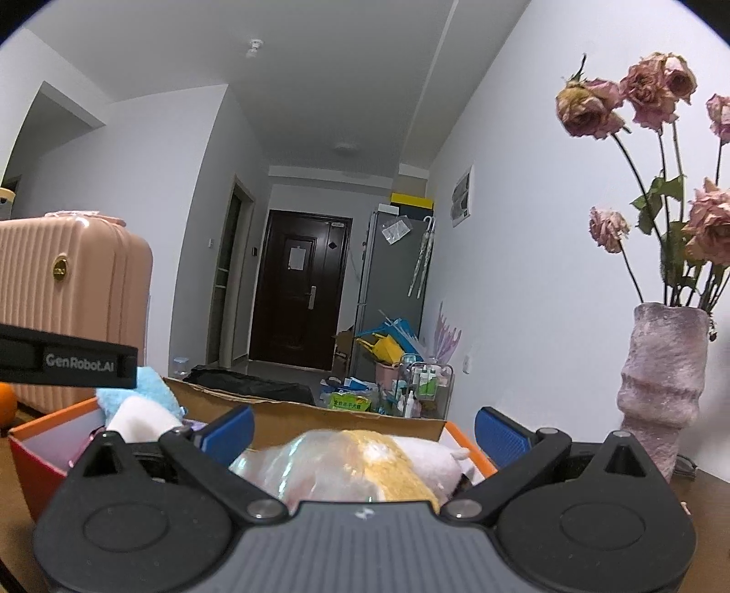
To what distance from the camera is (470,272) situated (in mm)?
1829

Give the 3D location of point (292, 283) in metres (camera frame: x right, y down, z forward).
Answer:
(-1.005, -0.617, 4.524)

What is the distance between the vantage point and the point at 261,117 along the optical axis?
2808 mm

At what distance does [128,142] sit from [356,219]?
309.5 cm

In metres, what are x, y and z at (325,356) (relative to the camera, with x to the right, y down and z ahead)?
(-0.558, 0.366, 4.643)

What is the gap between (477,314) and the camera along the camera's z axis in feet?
5.35

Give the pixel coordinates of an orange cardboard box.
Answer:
[37, 461]

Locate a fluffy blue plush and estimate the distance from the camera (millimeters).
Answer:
(151, 388), 257 millimeters

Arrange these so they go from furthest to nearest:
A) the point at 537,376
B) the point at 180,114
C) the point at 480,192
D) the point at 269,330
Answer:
the point at 269,330
the point at 180,114
the point at 480,192
the point at 537,376

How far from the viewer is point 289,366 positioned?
15.073ft

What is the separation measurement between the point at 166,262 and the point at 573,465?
2765 millimetres

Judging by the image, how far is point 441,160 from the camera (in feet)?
9.09

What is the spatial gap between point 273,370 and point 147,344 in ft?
6.83

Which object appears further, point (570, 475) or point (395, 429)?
point (395, 429)

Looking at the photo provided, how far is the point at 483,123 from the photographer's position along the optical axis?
1.72 meters

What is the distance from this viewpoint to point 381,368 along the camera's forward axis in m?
2.55

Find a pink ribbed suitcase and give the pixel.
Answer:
[73, 310]

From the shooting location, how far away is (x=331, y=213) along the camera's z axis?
4.47m

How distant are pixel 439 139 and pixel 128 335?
10.242 feet

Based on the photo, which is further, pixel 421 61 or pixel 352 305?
pixel 352 305
